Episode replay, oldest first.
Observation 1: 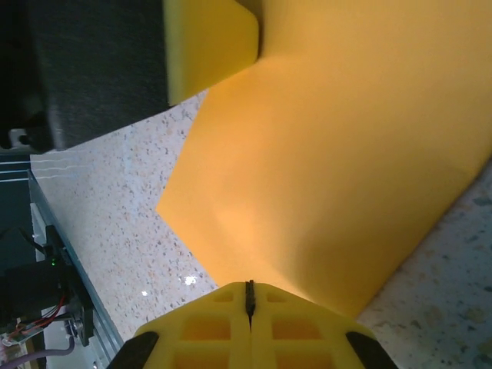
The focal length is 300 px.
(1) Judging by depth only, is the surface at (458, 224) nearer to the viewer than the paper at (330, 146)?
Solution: yep
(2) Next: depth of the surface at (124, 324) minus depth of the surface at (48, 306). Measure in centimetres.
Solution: -11 cm
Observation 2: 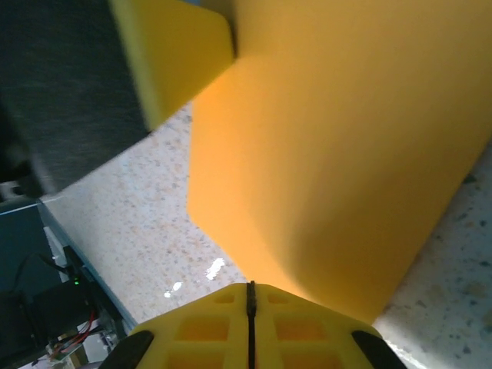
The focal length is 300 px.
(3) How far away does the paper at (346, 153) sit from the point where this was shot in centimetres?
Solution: 8 cm
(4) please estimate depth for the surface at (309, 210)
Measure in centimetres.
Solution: 10 cm
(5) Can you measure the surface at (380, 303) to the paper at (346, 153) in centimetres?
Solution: 5 cm
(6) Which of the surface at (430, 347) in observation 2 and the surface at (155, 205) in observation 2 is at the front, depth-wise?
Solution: the surface at (430, 347) in observation 2
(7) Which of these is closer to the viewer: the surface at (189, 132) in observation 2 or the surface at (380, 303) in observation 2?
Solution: the surface at (380, 303) in observation 2
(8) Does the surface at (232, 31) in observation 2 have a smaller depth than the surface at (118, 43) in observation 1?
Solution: nope
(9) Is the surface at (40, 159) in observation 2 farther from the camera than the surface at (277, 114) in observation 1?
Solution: nope
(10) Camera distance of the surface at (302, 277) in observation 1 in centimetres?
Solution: 10 cm
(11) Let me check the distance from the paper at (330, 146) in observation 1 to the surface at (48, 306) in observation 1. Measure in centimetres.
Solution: 43 cm
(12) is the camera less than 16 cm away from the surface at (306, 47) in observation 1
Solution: yep
